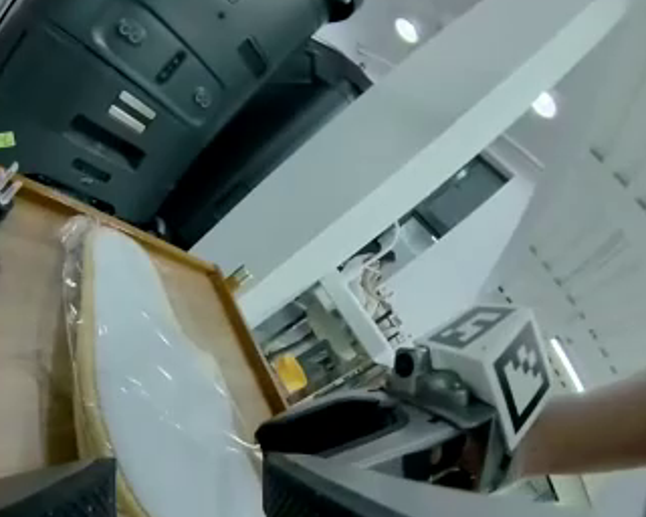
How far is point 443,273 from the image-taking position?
5956 mm

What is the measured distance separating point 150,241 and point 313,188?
0.538m

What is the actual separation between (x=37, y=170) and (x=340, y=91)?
964 millimetres

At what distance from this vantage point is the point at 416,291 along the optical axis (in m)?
5.918

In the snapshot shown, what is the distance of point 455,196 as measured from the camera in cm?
648.5

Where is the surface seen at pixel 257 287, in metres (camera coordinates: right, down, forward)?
(-0.158, 0.070, 0.747)

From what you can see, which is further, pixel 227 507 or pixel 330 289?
pixel 330 289

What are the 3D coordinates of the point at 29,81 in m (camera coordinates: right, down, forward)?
(-0.506, -0.387, 0.377)

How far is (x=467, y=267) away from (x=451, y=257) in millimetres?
341

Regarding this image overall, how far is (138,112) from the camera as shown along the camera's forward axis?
577mm

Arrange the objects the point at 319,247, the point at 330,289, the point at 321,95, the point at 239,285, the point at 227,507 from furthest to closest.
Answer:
the point at 321,95 → the point at 330,289 → the point at 319,247 → the point at 239,285 → the point at 227,507

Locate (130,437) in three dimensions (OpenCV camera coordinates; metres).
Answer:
(-0.088, 0.087, 0.109)

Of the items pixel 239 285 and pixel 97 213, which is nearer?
pixel 97 213

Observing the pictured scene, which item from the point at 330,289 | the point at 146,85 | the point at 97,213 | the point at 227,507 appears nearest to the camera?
the point at 227,507

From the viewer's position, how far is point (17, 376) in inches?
3.70

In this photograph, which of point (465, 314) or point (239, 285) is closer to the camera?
point (465, 314)

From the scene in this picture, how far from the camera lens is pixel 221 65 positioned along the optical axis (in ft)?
2.154

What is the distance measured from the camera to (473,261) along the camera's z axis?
19.402ft

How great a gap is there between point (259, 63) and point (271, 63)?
0.147 feet

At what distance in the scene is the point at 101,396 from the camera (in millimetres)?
110

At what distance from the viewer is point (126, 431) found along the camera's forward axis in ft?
0.358

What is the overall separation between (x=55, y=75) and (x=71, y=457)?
676 mm

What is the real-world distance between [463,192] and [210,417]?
7092 millimetres
